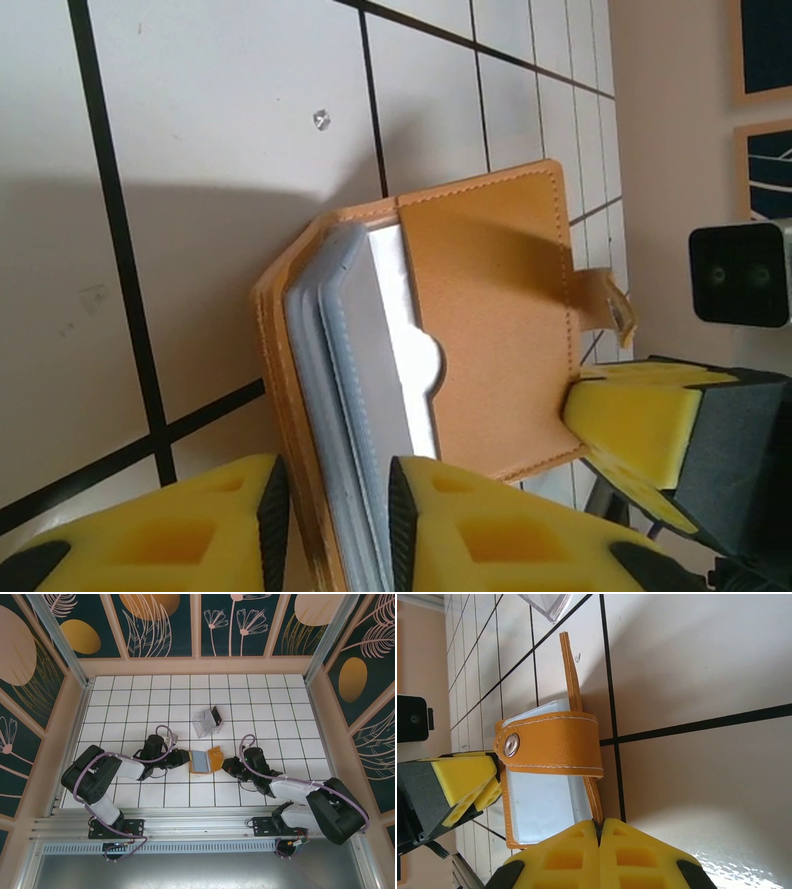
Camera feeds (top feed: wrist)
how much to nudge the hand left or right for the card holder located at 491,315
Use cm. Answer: 4.8 cm right.
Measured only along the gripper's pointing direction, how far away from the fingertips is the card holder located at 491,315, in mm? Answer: 85 mm.
